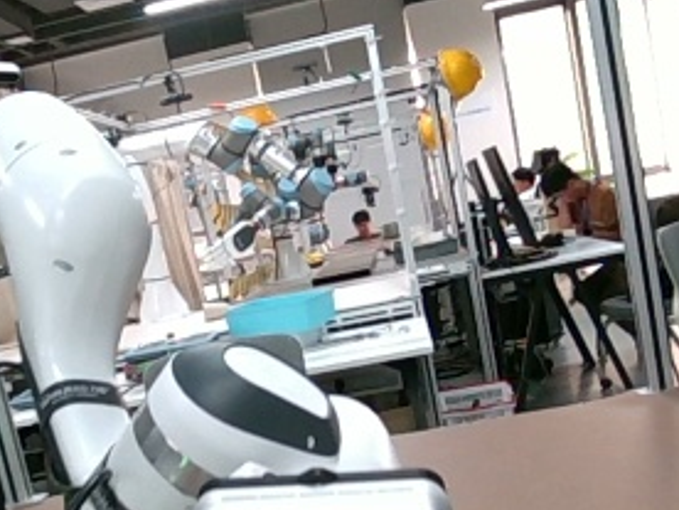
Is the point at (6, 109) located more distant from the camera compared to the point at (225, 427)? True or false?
True

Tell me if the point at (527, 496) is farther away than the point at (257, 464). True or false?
True

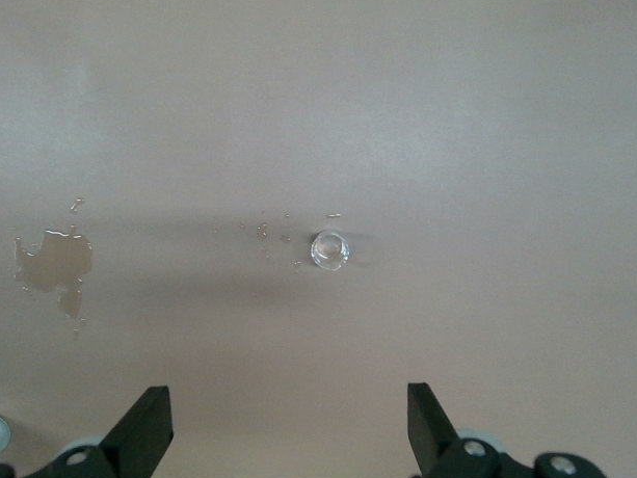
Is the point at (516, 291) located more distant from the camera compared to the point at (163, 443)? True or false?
True

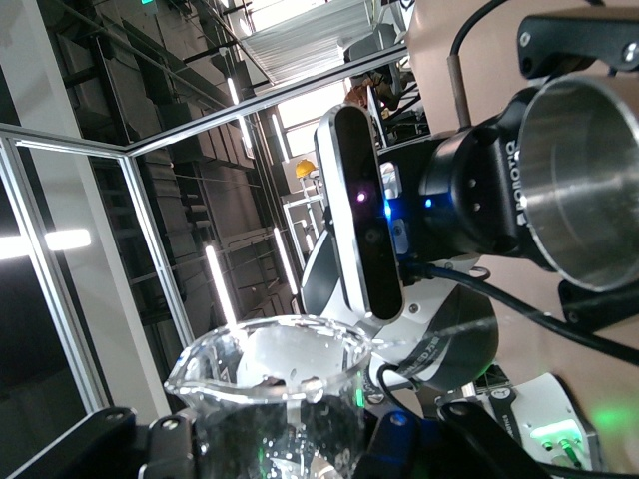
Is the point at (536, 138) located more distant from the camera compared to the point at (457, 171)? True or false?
False

